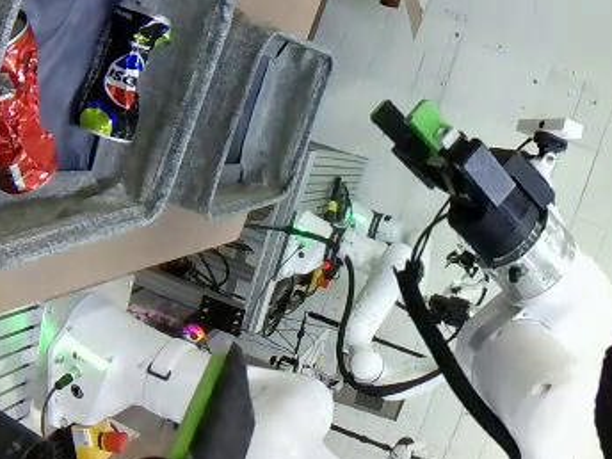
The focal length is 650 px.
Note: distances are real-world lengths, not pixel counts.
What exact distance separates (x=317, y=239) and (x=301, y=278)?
0.341 metres

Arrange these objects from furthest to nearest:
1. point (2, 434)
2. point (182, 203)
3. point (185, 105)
point (2, 434), point (182, 203), point (185, 105)

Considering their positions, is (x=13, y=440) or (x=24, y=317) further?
(x=24, y=317)

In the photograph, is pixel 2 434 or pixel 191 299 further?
pixel 191 299

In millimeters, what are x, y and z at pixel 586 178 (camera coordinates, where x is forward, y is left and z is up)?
(3417, -1581, 279)

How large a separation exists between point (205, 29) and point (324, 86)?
0.369m

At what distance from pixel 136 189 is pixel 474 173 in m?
0.308

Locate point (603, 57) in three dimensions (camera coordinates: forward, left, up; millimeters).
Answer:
(3306, -1677, 972)

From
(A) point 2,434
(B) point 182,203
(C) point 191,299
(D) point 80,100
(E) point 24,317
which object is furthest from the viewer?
(C) point 191,299

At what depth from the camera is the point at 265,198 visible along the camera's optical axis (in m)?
0.877

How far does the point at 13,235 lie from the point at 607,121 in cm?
353.9

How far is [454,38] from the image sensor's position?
3.527 meters

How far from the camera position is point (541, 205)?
0.550 metres

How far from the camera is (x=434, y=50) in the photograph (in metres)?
3.565

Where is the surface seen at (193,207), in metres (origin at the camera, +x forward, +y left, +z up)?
(0.683, 0.121, 0.023)

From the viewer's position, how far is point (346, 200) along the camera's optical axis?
2.426m

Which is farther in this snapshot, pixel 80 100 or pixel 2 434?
pixel 2 434

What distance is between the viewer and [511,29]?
3433mm

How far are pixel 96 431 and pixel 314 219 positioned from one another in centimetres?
118.7

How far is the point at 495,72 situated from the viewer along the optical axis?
11.444 feet

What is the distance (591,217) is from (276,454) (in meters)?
3.158

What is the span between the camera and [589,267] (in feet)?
1.910

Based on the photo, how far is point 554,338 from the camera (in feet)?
1.912
